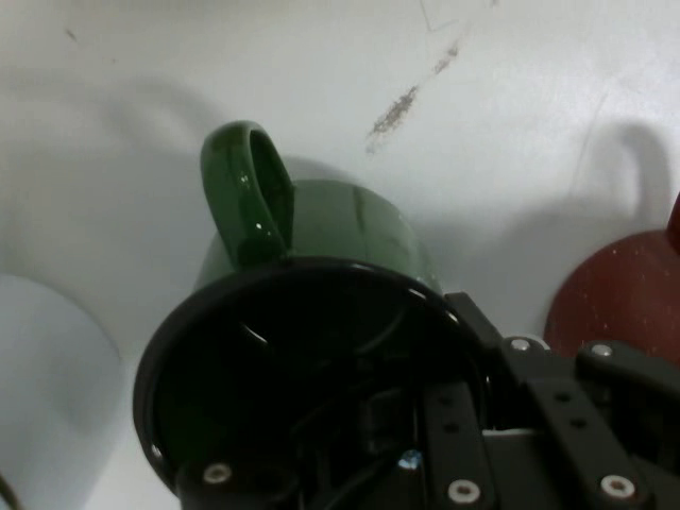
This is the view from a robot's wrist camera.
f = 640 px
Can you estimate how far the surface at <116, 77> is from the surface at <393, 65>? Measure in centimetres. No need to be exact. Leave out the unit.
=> 10
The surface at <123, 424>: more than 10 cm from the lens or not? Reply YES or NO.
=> YES.
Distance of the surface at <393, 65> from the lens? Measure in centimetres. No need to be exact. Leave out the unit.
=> 23
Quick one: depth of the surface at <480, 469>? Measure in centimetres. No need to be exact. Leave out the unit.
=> 10
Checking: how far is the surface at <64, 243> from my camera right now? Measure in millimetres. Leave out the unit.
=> 243
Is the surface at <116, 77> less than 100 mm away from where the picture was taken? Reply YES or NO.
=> NO.
